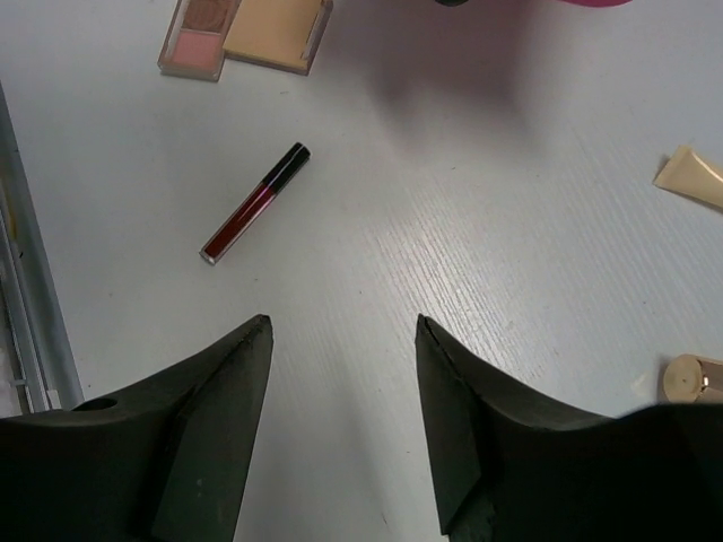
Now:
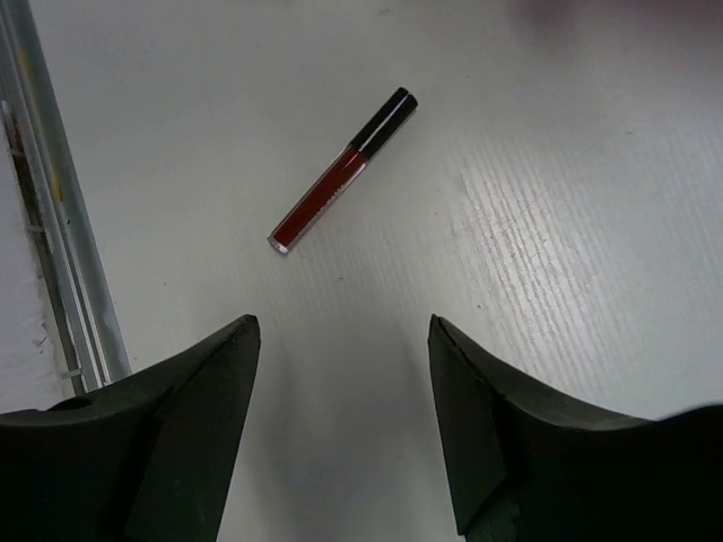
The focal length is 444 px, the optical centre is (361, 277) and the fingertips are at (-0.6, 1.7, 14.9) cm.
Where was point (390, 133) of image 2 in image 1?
[291, 174]
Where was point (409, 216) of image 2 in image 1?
[309, 233]
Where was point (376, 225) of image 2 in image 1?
[284, 240]
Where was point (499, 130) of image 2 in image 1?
[373, 173]
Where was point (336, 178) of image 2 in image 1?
[252, 206]
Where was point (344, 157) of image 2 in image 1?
[258, 191]
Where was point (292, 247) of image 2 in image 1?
[218, 259]
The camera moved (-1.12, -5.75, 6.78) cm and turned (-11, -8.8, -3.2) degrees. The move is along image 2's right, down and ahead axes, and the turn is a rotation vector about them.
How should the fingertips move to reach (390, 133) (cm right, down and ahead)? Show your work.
Same point in image 1: (291, 174)
Lens distortion: small
With the camera's turn undone = (291, 174) rotated by (11, 8.8, 3.2) degrees = (366, 78)
Disparity in y = 78 - 133 = -55 px
Pixels from centre = 78 - 277 = -199 px
Depth = (focal length · move down - pixels from centre · move ahead) / disparity = (444 · (-5.75) - (-199) · 6.78) / (-55) = (-2553 - (-1349.22)) / (-55) = -1203.78 / (-55) = 21.9 cm
Right of the camera = (x - centre x) · depth / focal length = (390 - 361) · 21.9 / 444 = 1.4 cm
Down from the camera = (y - centre y) · depth / focal length = (133 - 277) · 21.9 / 444 = -7.1 cm
Offset = (right, down, depth) - fingertips = (1.4, -7.1, 21.9) - (-0.6, 1.7, 14.9) = (2.0, -8.8, 7.0) cm
Between the fingers? no
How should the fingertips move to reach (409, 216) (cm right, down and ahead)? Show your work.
Same point in image 1: (309, 233)
Lens distortion: small
With the camera's turn undone = (309, 233) rotated by (11, 8.8, 3.2) degrees = (382, 144)
Disparity in y = 144 - 216 = -72 px
Pixels from centre = 144 - 277 = -133 px
Depth = (focal length · move down - pixels from centre · move ahead) / disparity = (444 · (-5.75) - (-133) · 6.78) / (-72) = (-2553 - (-901.74)) / (-72) = -1651.26 / (-72) = 22.9 cm
Right of the camera = (x - centre x) · depth / focal length = (409 - 361) · 22.9 / 444 = 2.5 cm
Down from the camera = (y - centre y) · depth / focal length = (216 - 277) · 22.9 / 444 = -3.1 cm
Offset = (right, down, depth) - fingertips = (2.5, -3.1, 22.9) - (-0.6, 1.7, 14.9) = (3.1, -4.8, 8.0) cm
Between the fingers? no
